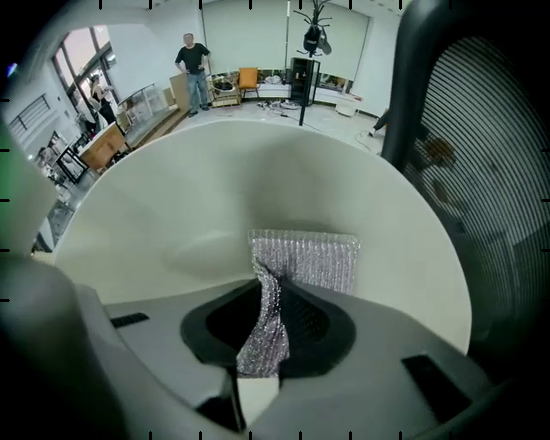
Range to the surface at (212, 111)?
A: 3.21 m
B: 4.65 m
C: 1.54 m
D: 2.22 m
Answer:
D
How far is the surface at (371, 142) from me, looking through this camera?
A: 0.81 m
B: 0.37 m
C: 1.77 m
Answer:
C
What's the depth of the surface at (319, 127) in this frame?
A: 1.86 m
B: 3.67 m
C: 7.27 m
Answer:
A
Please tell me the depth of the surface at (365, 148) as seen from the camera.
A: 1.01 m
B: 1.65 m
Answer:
B
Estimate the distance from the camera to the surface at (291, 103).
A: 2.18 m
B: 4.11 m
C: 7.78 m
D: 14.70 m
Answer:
A
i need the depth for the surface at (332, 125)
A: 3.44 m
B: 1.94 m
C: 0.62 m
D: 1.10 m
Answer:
B
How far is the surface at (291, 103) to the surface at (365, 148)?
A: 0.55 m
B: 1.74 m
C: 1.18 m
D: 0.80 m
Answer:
B
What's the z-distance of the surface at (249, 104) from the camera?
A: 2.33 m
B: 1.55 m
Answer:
A
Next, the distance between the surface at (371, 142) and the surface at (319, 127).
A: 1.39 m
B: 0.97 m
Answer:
B
